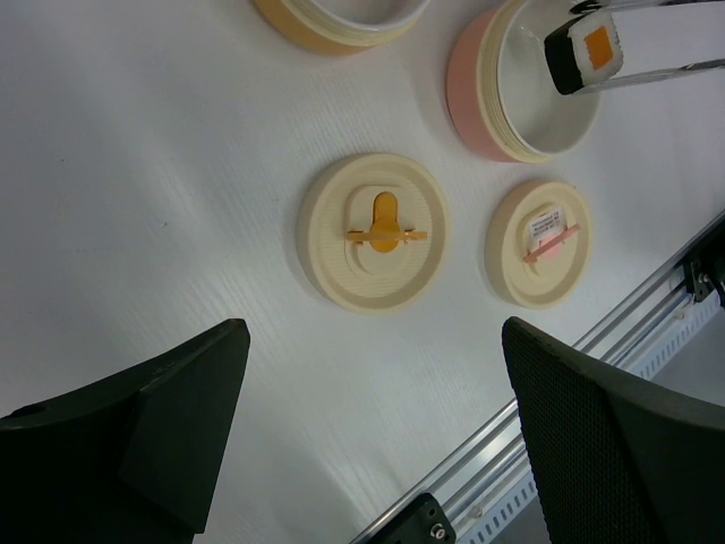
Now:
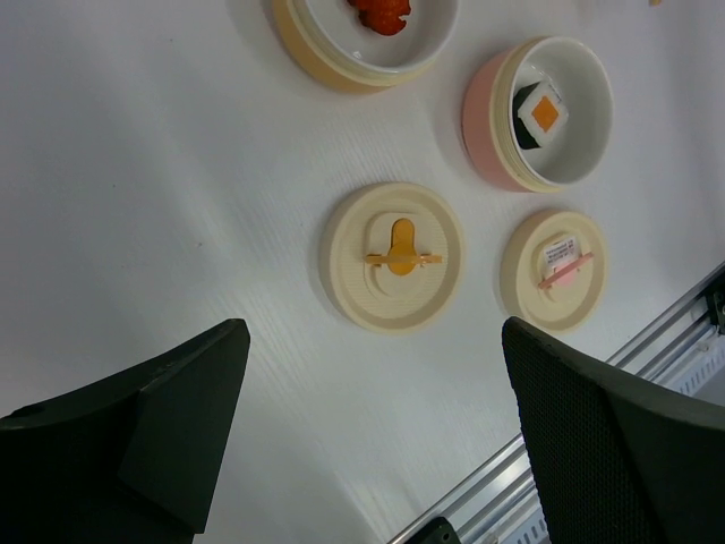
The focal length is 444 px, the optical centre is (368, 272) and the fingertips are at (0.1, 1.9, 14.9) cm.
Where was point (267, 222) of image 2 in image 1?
[240, 199]
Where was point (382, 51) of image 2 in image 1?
[362, 6]
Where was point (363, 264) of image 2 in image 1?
[343, 242]
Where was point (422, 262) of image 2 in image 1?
[406, 239]
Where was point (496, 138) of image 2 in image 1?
[483, 104]
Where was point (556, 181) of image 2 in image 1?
[544, 151]
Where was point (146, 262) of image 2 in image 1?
[108, 246]
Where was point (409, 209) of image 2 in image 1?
[391, 181]
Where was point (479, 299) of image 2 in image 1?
[464, 275]
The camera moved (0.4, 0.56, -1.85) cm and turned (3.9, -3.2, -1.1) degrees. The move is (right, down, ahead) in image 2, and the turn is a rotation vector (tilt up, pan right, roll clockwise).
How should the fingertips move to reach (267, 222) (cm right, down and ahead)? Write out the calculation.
Same point in image 1: (240, 199)
Lens distortion: small
Corrected for the turn = (240, 199) rotated by (-3.9, 3.2, 1.1) degrees = (269, 228)
Parallax in y = 228 − 222 = 6 px, too small to triangulate
Depth by eye ≈ 30.2 cm
Right of the camera = (x − centre x) × depth ÷ focal length = (267 − 368) × 30.2 ÷ 444 = -6.9 cm
Down from the camera = (y − centre y) × depth ÷ focal length = (222 − 272) × 30.2 ÷ 444 = -3.4 cm
From the fingertips = (right, down, depth) − fingertips = (-6.9, -3.4, 30.2) − (0.1, 1.9, 14.9) = (-7.0, -5.3, 15.3) cm
Between the fingers? no
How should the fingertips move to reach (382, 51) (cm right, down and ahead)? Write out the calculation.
Same point in image 1: (362, 6)
Lens distortion: small
Corrected for the turn = (362, 6) rotated by (-3.9, 3.2, 1.1) degrees = (391, 45)
Parallax in x = 391 − 382 = 9 px, too small to triangulate
Depth by eye ≈ 30.6 cm
Right of the camera ≈ 1.0 cm
Down from the camera ≈ -15.4 cm
From the fingertips = (right, down, depth) − fingertips = (1.0, -15.4, 30.6) − (0.1, 1.9, 14.9) = (0.9, -17.3, 15.7) cm
Between the fingers? no
